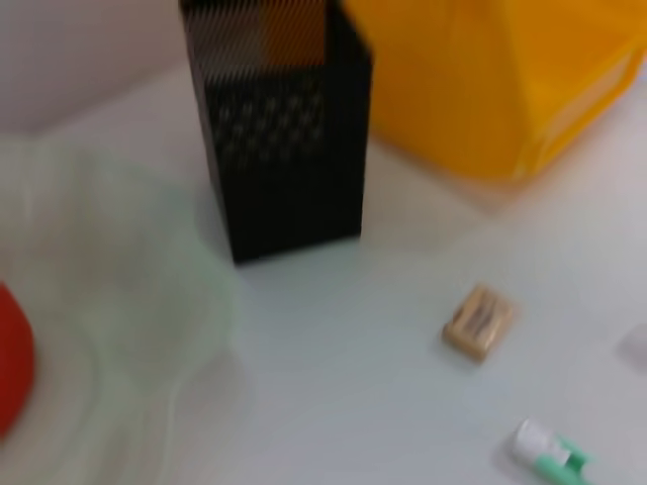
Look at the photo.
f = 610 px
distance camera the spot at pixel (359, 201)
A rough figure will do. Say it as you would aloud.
three hundred twelve millimetres
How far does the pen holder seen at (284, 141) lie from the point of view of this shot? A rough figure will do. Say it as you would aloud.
two hundred seventy millimetres
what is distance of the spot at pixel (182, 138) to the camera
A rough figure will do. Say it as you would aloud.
three hundred eighty-eight millimetres
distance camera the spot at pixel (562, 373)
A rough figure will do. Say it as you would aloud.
two hundred eighty-one millimetres
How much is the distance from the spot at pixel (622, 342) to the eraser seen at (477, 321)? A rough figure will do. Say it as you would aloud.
seventy-one millimetres
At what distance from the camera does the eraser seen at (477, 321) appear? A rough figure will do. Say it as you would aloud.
two hundred eighty-four millimetres
